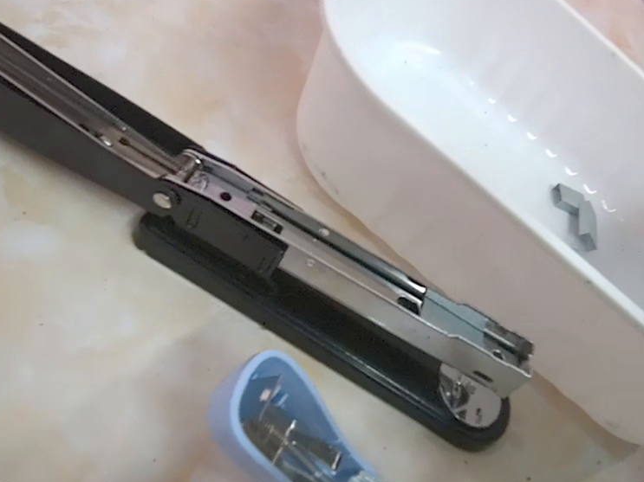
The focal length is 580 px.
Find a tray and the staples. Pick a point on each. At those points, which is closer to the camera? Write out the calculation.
Tray: at (354, 167), depth ≈ 22.6 cm
Staples: at (583, 218), depth ≈ 32.6 cm
Compare the depths: 22.6 < 32.6
Closer to the camera: tray
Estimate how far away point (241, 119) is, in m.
0.25
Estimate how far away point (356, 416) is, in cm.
20.7
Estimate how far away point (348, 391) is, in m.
0.21
